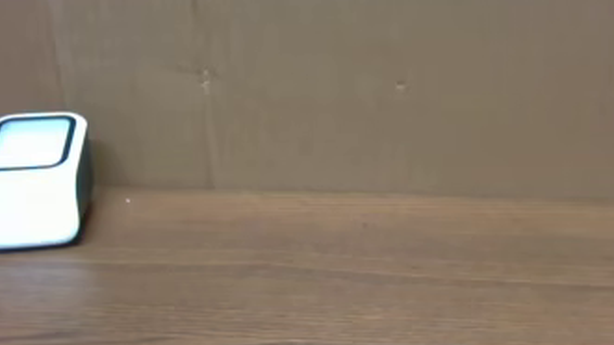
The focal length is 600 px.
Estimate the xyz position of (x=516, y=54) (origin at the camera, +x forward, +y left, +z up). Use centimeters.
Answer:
(56.8, -20.0, 11.1)

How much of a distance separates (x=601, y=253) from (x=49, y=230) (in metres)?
0.48

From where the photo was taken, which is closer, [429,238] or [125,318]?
[125,318]

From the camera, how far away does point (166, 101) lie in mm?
629

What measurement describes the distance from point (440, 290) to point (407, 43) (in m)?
0.25

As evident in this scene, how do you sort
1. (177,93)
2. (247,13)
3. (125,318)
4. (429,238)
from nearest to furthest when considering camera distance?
(125,318) < (429,238) < (247,13) < (177,93)

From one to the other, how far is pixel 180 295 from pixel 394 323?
163 millimetres

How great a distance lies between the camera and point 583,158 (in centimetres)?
59.5

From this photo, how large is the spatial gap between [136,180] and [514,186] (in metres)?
0.40

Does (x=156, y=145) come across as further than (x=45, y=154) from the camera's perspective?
Yes

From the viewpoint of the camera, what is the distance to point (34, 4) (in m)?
0.61

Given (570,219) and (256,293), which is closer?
(256,293)

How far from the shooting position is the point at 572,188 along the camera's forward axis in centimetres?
60.8

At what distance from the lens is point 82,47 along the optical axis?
2.033 ft

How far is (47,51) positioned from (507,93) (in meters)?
0.46

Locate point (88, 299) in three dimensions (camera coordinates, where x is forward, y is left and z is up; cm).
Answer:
(45.9, 16.4, -9.6)

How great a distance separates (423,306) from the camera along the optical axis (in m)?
0.43

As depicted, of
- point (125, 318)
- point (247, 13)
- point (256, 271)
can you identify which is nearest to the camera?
point (125, 318)

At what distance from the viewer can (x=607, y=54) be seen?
21.92 inches

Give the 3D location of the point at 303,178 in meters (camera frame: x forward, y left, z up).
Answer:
(0.640, 0.003, -0.008)

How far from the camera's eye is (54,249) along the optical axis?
1.753ft

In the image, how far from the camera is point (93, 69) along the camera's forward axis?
0.63 meters

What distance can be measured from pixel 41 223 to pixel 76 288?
0.264 ft
